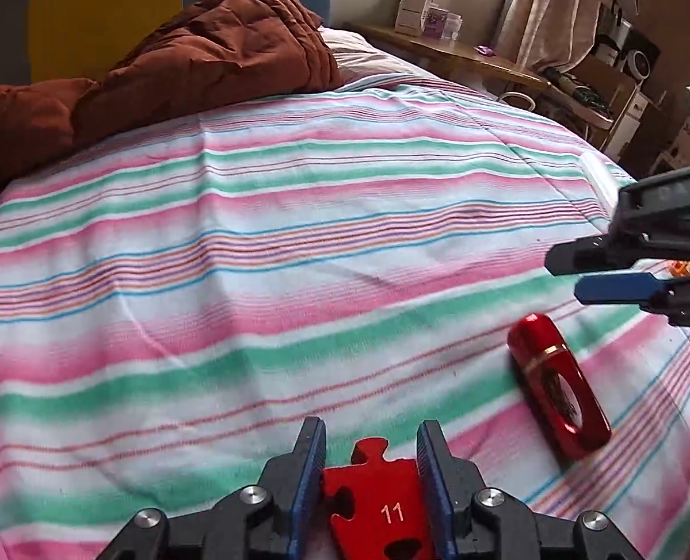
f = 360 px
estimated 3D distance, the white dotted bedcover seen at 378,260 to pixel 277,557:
Not visible.
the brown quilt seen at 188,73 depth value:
0.280 m.
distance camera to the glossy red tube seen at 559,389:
0.128 m.
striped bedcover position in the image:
269,257
